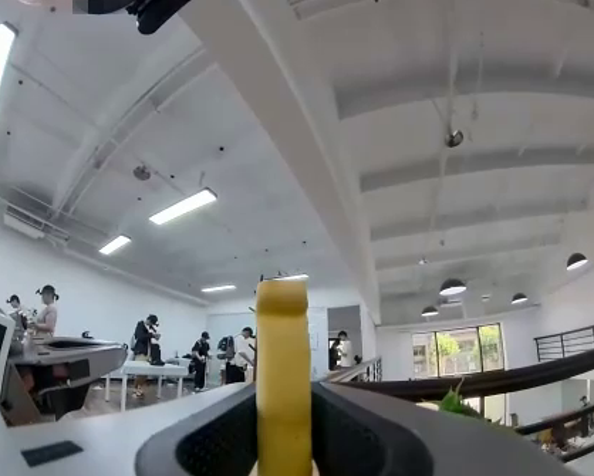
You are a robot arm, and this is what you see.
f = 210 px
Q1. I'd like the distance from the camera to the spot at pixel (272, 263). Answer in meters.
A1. Approximately 6.393m.

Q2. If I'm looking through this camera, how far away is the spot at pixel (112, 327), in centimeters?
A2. The spot at pixel (112, 327) sits about 417.7cm away.

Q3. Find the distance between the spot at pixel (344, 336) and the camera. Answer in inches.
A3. Estimated at 208.9in.

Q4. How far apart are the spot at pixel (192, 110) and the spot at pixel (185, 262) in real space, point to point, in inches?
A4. Roughly 193.2in.

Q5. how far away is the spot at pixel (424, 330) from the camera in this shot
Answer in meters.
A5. Around 5.364m.

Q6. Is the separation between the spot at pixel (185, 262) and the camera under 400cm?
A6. No

